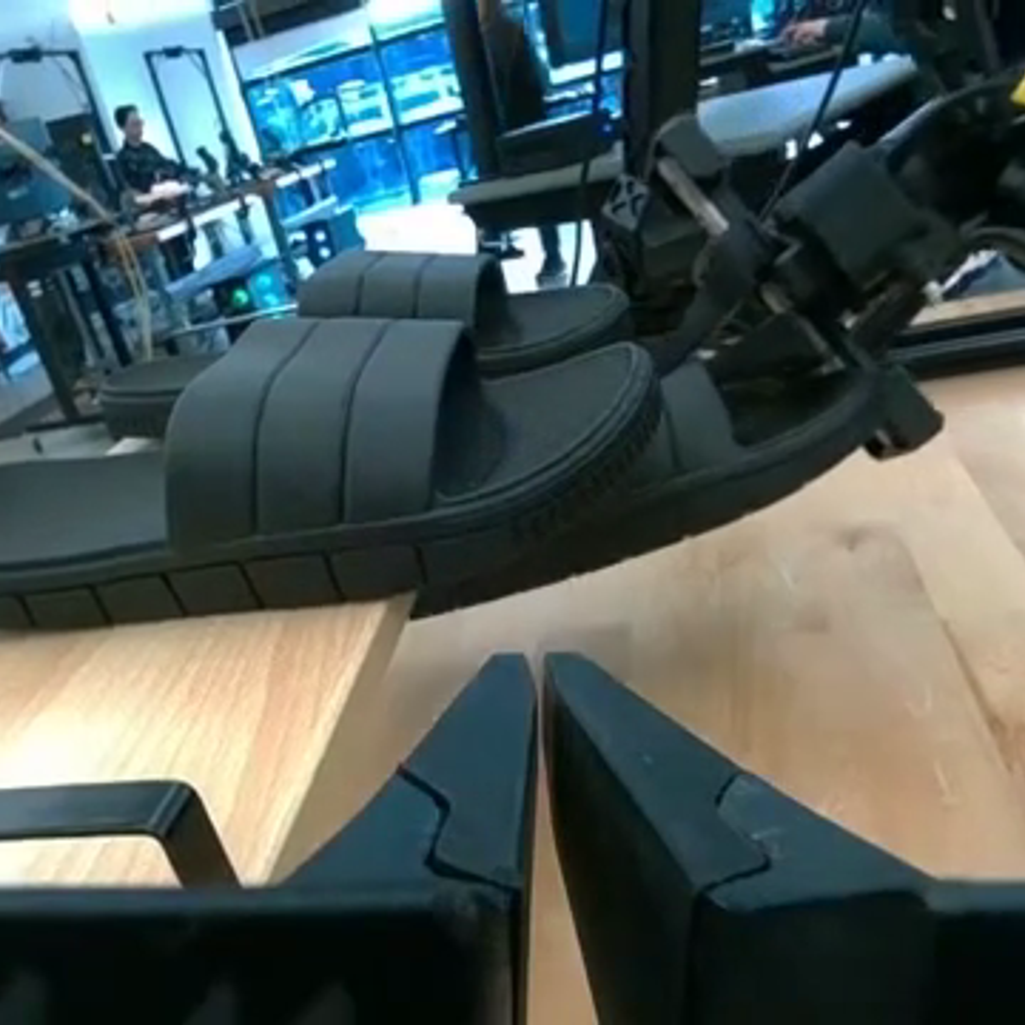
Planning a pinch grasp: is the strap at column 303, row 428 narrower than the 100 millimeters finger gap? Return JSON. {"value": true}
